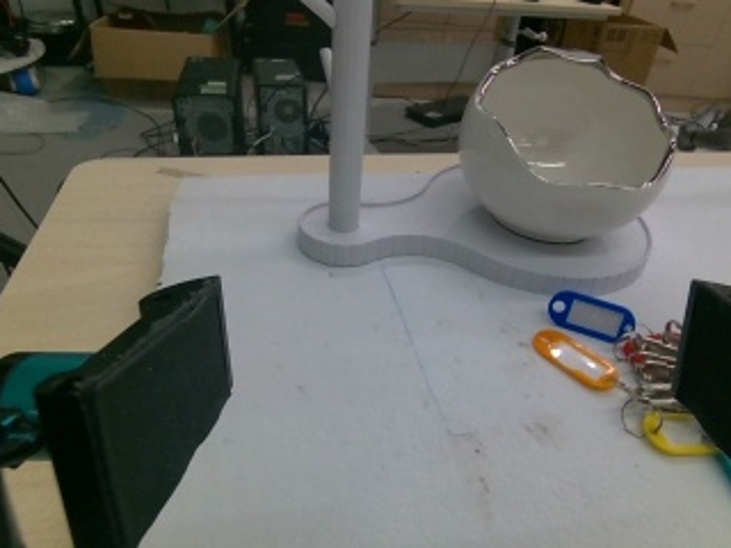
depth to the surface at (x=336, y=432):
21.7 centimeters
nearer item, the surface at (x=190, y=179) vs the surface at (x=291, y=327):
The surface at (x=291, y=327)
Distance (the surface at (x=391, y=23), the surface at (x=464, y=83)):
45.4 centimeters
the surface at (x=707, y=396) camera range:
8.3 centimeters
